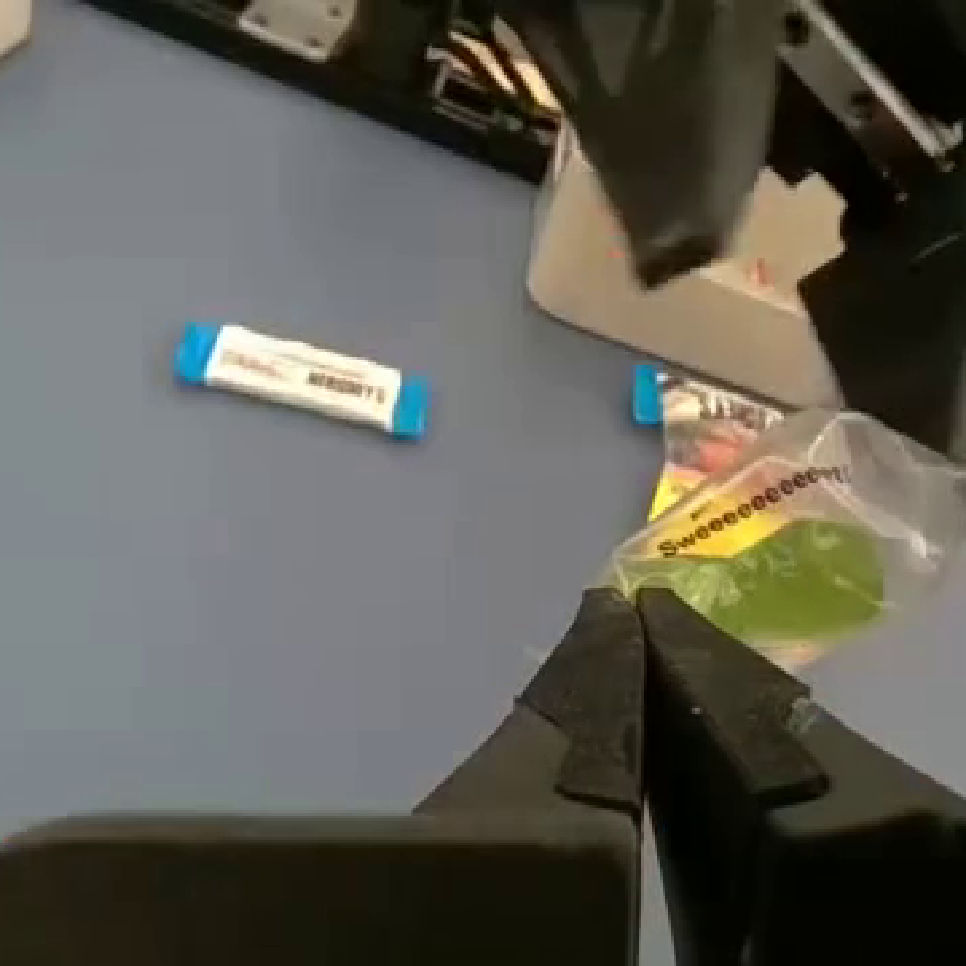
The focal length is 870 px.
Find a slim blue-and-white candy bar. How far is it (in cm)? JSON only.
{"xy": [250, 363], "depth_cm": 32.9}
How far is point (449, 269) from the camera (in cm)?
43.3
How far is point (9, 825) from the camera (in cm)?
21.0
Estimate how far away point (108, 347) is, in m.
0.319
